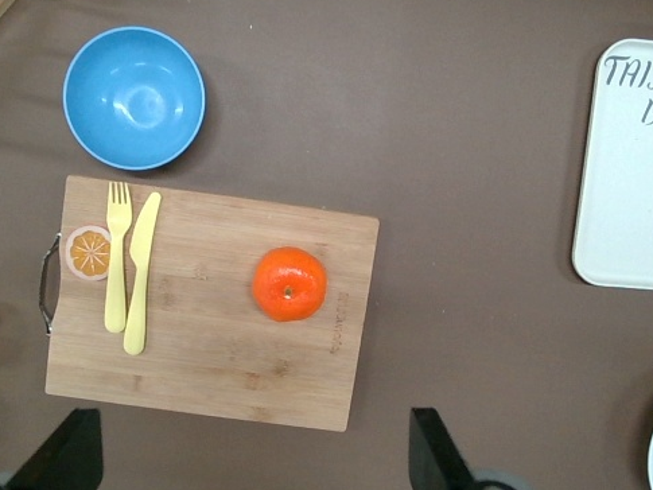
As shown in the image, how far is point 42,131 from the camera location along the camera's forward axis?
0.52 metres

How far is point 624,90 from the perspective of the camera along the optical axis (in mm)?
579

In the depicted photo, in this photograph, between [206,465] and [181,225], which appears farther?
[206,465]

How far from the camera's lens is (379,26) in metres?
0.55

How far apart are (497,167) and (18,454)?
616 mm

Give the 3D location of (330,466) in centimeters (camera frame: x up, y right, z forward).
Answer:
(-25.0, 0.4, 60.0)

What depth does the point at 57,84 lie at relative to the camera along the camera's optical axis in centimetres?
52.0

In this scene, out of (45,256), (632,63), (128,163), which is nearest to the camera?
(128,163)

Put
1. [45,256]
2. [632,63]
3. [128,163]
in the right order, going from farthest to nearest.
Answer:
[632,63], [45,256], [128,163]

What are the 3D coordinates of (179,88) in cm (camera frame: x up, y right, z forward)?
(16.1, -15.1, 51.9)

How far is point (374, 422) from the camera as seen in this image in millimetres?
599

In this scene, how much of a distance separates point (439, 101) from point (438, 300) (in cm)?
21.7

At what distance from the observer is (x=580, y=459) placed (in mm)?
629

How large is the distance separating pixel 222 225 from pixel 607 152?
16.76 inches

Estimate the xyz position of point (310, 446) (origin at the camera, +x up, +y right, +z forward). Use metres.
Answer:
(-0.226, -0.019, 0.595)

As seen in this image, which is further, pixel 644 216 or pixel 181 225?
pixel 644 216

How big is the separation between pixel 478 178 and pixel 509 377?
0.747 ft

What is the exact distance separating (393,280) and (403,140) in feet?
0.50

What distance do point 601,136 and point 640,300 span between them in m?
0.19

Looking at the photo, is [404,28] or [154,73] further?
[404,28]

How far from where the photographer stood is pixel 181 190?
53.5cm

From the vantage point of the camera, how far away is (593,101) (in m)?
0.58

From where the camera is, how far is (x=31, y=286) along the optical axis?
542mm
